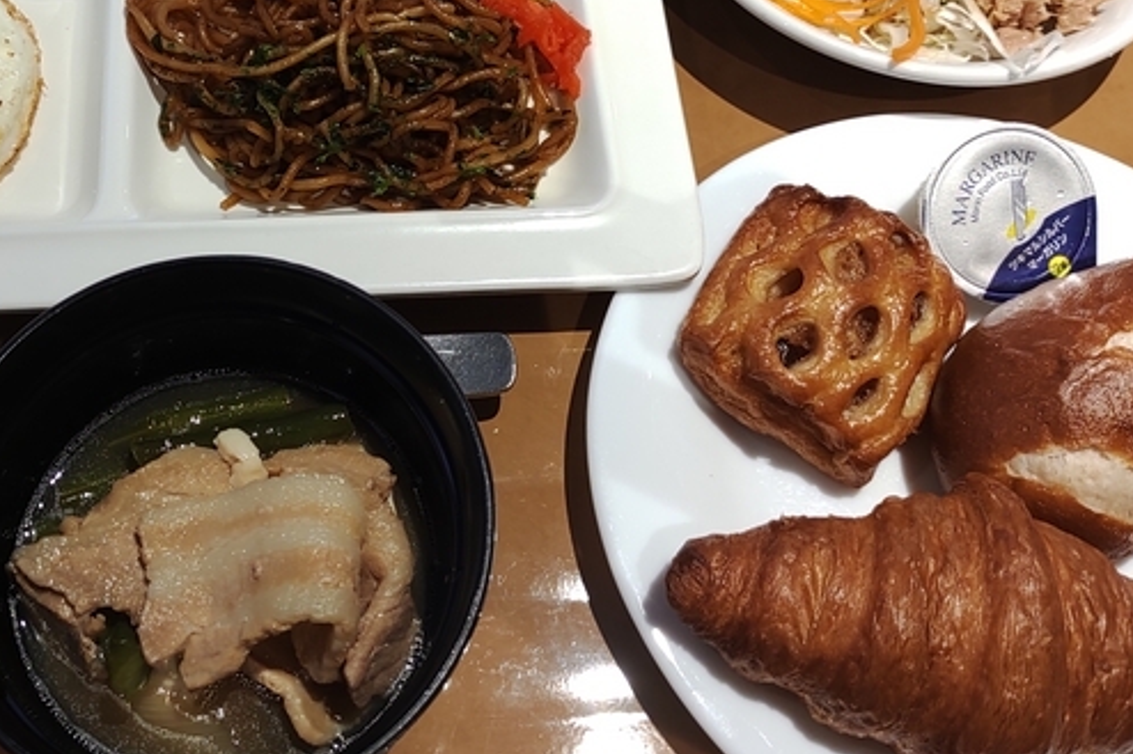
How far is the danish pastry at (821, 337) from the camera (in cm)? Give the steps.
Opposite edges: (712, 264), (931, 396)
Actual span ≈ 6.1 cm
Span in pixels = √((931 − 712)² + (396 − 264)²) = 256 px
Focal length ≈ 1430 px
Distance = focal length × actual span / span in pixels = 1430 × 6.1 / 256 = 34.1 cm
